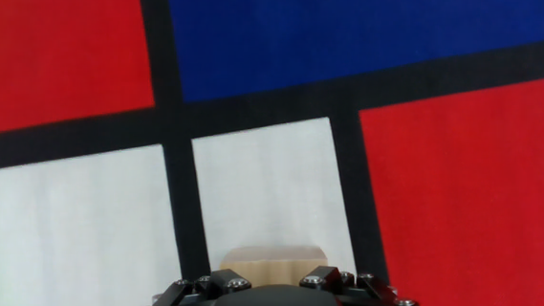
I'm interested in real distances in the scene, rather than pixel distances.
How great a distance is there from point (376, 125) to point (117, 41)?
195 mm

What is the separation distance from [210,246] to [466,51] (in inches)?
8.77

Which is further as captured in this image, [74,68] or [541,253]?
[74,68]

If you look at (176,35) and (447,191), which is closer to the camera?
(447,191)

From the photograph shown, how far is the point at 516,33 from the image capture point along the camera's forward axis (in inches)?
11.76

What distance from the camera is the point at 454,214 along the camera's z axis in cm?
29.1

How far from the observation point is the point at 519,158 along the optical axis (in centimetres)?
29.1

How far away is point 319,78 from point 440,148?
96mm

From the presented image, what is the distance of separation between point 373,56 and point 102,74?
19.4 centimetres

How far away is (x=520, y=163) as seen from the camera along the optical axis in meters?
0.291

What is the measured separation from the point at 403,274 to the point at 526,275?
0.080m

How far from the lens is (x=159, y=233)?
303 millimetres

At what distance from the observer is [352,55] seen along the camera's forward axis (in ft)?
1.001

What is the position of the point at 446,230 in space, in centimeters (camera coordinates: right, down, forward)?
(11.8, 5.3, 29.0)

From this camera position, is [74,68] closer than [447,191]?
No

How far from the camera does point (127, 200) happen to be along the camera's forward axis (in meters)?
0.307

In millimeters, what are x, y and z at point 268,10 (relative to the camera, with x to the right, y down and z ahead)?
(-3, -101, 313)

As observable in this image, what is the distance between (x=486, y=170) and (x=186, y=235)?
21.0 centimetres

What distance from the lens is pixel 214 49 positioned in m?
0.312

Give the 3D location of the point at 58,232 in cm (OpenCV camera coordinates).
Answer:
(-15.1, 5.7, 30.7)

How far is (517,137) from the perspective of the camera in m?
0.293
